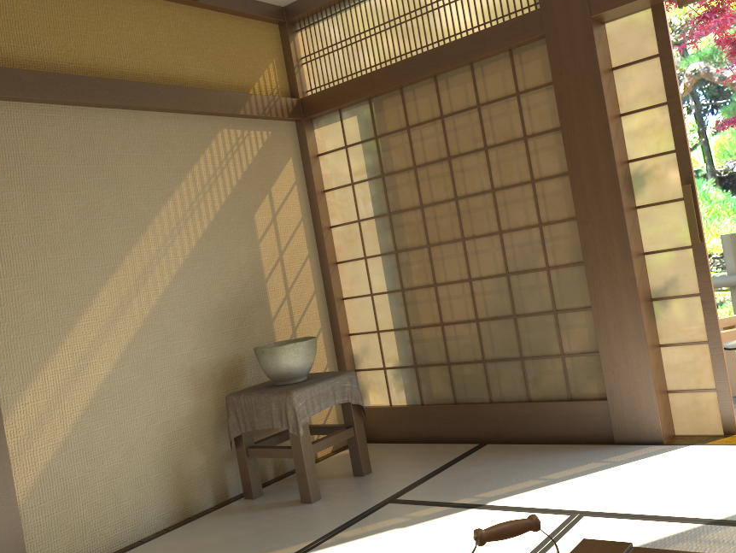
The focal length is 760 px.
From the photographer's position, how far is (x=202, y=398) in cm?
427

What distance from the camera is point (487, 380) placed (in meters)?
4.58

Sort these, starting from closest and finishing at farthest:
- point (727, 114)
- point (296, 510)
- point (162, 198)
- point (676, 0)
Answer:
point (676, 0)
point (296, 510)
point (162, 198)
point (727, 114)

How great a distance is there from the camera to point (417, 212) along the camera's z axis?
15.6ft

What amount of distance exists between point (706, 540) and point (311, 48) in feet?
12.6

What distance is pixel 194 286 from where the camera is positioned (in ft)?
14.2

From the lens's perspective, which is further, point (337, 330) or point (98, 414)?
point (337, 330)

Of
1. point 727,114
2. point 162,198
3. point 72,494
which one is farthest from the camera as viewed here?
point 727,114

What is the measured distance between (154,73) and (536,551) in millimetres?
3206

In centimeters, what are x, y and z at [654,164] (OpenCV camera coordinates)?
(150, -59, 396)

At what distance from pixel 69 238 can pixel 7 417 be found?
0.90 metres

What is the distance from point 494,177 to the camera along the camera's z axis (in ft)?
14.5

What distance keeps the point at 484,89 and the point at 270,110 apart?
1.40 meters

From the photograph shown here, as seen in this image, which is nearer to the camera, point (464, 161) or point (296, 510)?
point (296, 510)

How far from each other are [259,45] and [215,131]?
0.78 m

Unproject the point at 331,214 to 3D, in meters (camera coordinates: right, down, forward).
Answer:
(-0.25, -0.43, 5.19)

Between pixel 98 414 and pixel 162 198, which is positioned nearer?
pixel 98 414

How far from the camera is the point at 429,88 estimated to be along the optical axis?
15.1ft

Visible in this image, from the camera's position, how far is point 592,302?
4035mm

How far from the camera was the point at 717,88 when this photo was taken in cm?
914

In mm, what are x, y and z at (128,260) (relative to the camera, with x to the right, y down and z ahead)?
(-1264, -86, 4008)

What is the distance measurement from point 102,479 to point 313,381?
3.81 ft

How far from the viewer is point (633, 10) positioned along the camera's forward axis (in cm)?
389
